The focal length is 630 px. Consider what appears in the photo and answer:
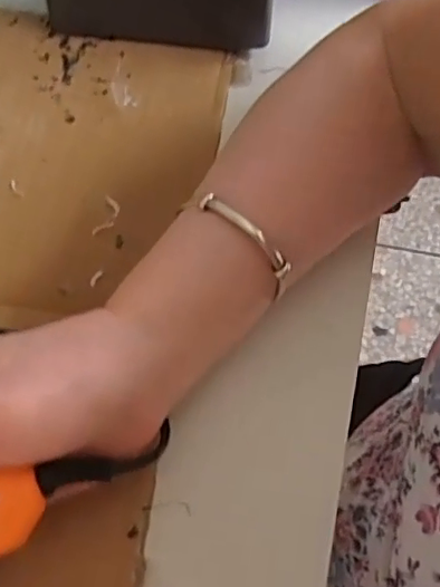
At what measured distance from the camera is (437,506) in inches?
9.15

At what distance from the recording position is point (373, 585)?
0.984 ft

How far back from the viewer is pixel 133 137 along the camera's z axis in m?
0.349

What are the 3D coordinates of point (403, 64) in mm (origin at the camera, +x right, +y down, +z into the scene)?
(84, -105, 278)

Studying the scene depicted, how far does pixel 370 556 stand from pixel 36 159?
0.869 feet

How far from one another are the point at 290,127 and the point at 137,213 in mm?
94

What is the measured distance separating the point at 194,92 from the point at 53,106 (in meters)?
0.080

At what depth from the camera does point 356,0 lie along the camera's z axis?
40.7cm

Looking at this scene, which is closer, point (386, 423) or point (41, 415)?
point (41, 415)

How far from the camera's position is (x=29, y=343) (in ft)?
0.753

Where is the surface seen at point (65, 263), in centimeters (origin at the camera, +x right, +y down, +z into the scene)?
(-7.5, -1.5, 31.8)

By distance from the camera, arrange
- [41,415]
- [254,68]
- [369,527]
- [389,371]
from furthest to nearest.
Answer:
[389,371], [254,68], [369,527], [41,415]

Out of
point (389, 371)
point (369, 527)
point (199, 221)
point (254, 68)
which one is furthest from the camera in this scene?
point (389, 371)

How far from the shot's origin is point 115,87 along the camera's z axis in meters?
0.365

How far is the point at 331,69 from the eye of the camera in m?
0.277

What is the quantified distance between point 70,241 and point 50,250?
1.0 centimetres

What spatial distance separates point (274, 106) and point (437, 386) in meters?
0.143

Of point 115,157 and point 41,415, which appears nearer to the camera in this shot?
point 41,415

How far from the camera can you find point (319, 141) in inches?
10.79

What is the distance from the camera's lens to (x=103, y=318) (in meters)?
0.240

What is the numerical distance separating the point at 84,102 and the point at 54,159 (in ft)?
0.141

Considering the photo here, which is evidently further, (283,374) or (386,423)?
(386,423)

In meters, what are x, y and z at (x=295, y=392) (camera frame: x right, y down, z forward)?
(0.042, 0.054, 0.347)
